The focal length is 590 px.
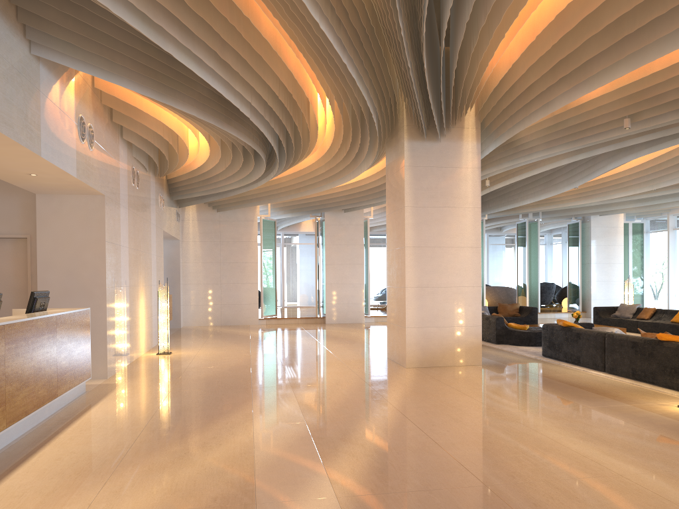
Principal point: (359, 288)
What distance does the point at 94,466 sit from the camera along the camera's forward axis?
4365 millimetres

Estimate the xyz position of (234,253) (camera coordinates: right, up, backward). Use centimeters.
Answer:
(-390, 109, -1826)

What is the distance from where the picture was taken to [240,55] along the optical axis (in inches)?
257

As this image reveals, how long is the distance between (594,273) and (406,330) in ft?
44.0

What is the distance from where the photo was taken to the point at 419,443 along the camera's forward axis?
4.93 metres

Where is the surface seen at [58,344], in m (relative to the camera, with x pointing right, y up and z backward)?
(-3.17, -0.59, -6.18)

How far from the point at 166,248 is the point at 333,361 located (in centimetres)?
937

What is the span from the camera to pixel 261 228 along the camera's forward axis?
1843 cm

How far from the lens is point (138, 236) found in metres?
10.8

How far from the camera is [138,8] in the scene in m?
4.76

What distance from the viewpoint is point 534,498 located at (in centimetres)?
366

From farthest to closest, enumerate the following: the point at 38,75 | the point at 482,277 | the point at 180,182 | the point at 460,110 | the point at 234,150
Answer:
the point at 482,277 → the point at 180,182 → the point at 234,150 → the point at 460,110 → the point at 38,75

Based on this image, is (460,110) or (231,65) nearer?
(231,65)

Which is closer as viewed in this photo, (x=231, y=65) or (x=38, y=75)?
(x=38, y=75)

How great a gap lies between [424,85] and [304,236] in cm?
1875

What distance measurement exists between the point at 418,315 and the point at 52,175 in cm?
533

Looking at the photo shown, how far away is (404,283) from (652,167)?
25.5 feet

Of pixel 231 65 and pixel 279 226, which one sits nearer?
pixel 231 65

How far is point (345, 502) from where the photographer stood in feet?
11.9

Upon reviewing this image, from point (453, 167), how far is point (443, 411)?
4.51 metres

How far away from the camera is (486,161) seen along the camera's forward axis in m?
11.7

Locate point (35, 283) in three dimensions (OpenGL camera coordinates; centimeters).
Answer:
(-459, 6, -833)

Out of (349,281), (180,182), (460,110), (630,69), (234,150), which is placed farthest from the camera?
(349,281)
